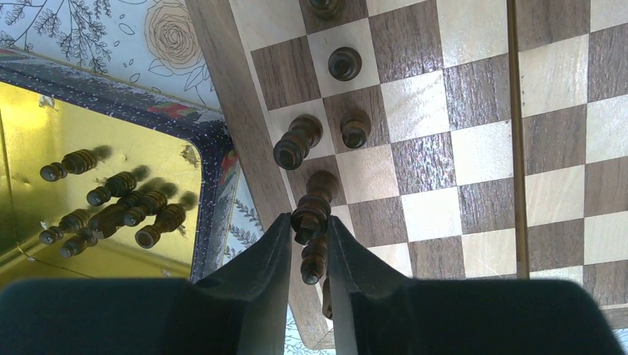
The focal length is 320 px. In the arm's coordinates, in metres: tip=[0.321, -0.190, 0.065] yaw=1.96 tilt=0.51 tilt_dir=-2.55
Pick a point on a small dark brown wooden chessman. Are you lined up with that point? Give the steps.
Small dark brown wooden chessman: pixel (299, 140)
Where the gripper would land: (310, 220)
Offset right in the picture: about -0.005 m
Offset up in the picture: about 0.039 m
Picture right, in the arm's axes = (cos(yaw), sin(yaw)) = (cos(1.96), sin(1.96)) = (-0.379, 0.925)
Picture up, in the arm's axes = (-sin(yaw), cos(yaw)) = (-0.925, -0.379)
Move = offset right * picture right + offset up * picture up = -0.005 * (-0.379, 0.925) + 0.039 * (-0.925, -0.379) = (-0.034, -0.019) m
New position = tip + move = (0.321, -0.190) + (-0.034, -0.019) = (0.287, -0.209) m
Distance to move = sqrt((-0.034)^2 + (-0.019)^2) = 0.039 m
Lined up (within 0.02 m)? 0.039 >= 0.02, so no
